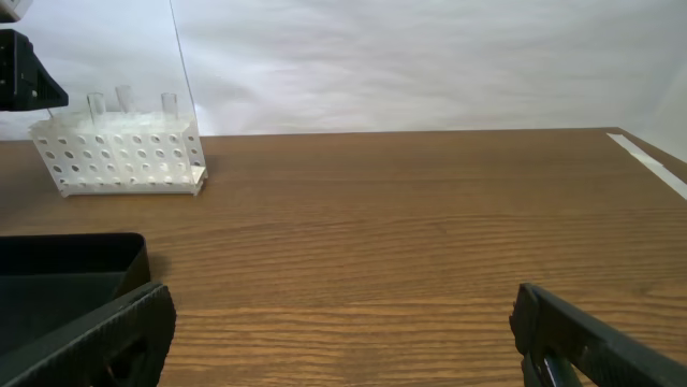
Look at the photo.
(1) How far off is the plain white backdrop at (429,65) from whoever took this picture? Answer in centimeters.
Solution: 57.3 centimeters
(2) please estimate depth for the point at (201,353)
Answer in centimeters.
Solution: 26.9 centimeters
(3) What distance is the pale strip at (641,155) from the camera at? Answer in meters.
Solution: 0.562 meters
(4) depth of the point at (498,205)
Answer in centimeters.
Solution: 44.0 centimeters
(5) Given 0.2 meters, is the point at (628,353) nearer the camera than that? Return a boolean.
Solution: True
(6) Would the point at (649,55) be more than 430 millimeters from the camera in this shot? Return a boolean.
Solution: True
